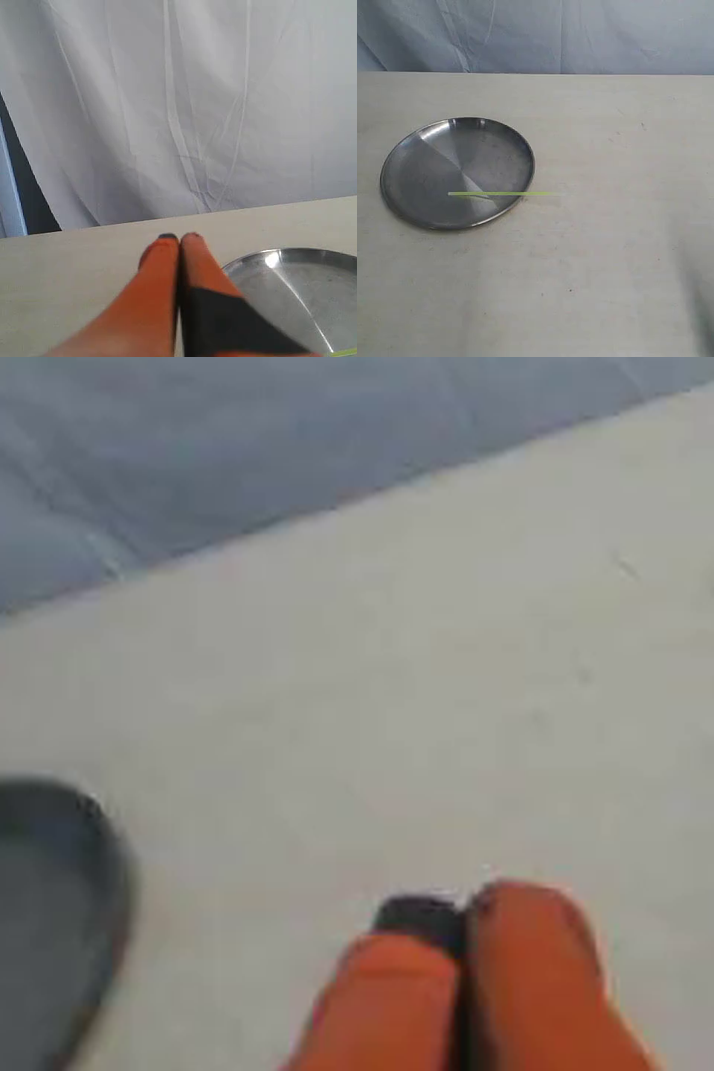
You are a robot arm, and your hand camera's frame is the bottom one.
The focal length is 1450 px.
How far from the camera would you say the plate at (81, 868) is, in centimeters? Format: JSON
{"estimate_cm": 56.3}
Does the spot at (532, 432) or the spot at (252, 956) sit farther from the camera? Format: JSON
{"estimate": "spot at (532, 432)"}
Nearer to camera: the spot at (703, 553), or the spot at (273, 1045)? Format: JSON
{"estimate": "spot at (273, 1045)"}
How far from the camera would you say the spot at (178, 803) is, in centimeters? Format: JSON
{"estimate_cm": 58.1}
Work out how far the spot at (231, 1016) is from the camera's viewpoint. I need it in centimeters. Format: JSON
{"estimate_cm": 46.7}
